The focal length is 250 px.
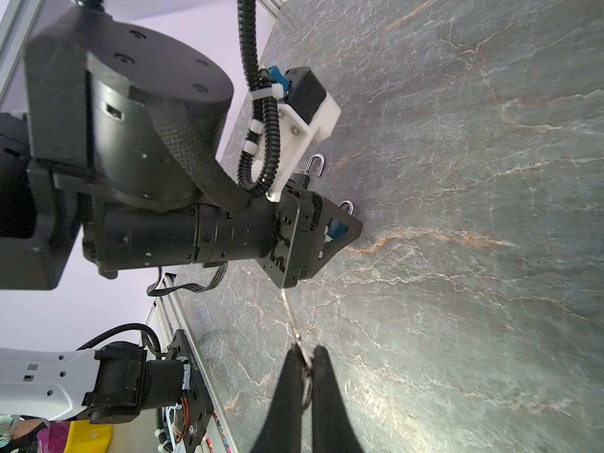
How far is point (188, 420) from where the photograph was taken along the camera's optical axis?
38.3 cm

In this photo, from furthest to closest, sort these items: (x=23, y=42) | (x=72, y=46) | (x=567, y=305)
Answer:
1. (x=23, y=42)
2. (x=567, y=305)
3. (x=72, y=46)

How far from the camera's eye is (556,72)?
17.4 cm

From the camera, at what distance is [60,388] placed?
0.299 metres

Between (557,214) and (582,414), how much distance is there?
101 mm

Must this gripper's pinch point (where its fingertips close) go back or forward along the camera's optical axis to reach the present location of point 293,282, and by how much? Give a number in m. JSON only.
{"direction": "forward", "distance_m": 0.102}

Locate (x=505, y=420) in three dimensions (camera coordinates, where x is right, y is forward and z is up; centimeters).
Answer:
(11.9, 15.0, -10.6)

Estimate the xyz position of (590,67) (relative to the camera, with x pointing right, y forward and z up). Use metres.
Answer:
(0.189, 0.161, 0.098)

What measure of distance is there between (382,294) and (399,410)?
0.259ft

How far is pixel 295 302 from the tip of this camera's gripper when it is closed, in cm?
21.1

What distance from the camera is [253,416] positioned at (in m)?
0.304

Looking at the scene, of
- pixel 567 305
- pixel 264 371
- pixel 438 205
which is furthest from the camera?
pixel 264 371

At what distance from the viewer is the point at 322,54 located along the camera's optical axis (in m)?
0.411

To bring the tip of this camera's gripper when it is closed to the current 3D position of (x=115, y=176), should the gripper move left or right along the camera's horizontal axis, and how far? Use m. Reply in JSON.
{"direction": "left", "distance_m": 0.080}

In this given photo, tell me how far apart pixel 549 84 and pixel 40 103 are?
28.6 cm

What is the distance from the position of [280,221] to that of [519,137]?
0.183 meters

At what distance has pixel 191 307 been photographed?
515mm

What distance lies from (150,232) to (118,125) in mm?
64

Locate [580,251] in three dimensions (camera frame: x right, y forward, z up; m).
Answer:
(0.160, 0.144, -0.014)

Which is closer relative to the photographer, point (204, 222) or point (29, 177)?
point (29, 177)

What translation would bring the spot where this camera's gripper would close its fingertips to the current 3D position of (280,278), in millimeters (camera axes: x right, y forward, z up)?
(-16, 97, 11)

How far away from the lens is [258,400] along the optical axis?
12.01 inches

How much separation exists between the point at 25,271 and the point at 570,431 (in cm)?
27.6

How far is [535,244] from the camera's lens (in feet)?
0.522

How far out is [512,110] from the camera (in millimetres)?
187

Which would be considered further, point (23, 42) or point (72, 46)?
point (23, 42)

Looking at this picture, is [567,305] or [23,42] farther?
[23,42]
